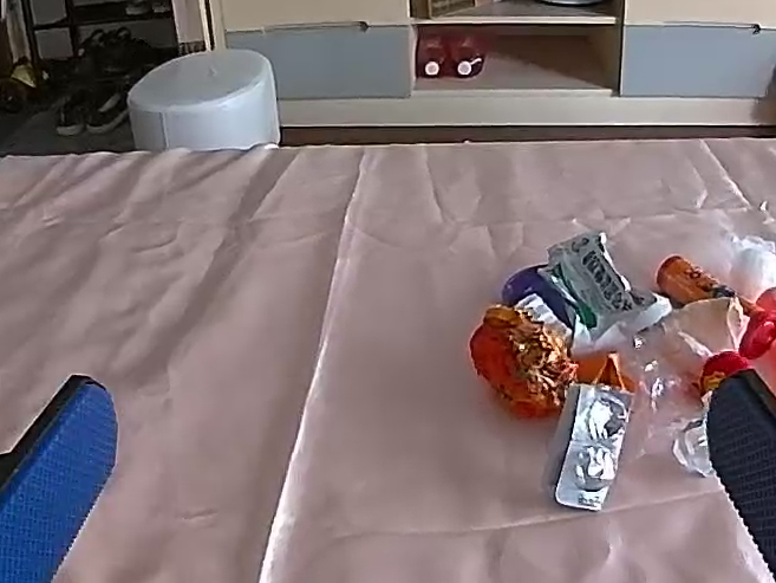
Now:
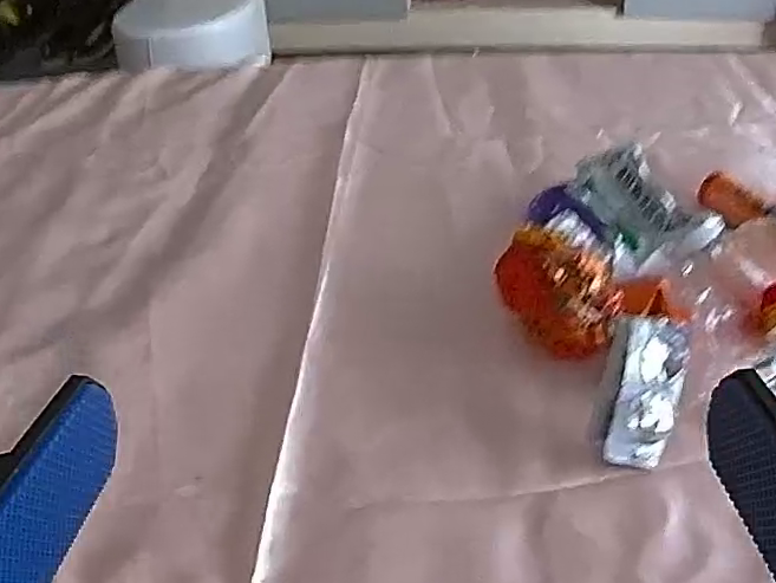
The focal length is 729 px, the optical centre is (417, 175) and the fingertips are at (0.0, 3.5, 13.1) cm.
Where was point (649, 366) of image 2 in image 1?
[594, 424]
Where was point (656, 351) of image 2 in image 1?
[600, 412]
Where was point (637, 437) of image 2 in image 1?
[584, 485]
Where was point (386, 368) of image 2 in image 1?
[374, 424]
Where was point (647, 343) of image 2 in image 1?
[593, 405]
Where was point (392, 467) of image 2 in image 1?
[375, 504]
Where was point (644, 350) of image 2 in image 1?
[590, 411]
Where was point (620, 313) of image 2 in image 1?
[574, 381]
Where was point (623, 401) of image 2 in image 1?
[571, 454]
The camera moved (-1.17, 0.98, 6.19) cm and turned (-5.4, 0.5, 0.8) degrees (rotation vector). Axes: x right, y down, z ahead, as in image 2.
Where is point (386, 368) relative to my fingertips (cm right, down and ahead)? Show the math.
In image 1: (374, 424)
Lens distortion: too large to triangulate
Estimated depth ~ 34.1 cm
Right of the camera ~ -1.5 cm
Down from the camera ~ 9.3 cm
Offset = (right, down, depth) - fingertips = (-1.5, 9.3, 34.1) - (0.0, 3.5, 13.1) = (-1.5, 5.8, 21.0) cm
Between the fingers? no
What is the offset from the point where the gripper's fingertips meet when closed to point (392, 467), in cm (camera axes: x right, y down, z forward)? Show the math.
In image 1: (375, 504)
Lens distortion: too large to triangulate
Estimated depth ~ 29.1 cm
Right of the camera ~ -1.0 cm
Down from the camera ~ 12.4 cm
Offset = (right, down, depth) - fingertips = (-1.0, 12.4, 29.1) - (0.0, 3.5, 13.1) = (-1.0, 8.9, 16.0) cm
Between the fingers? no
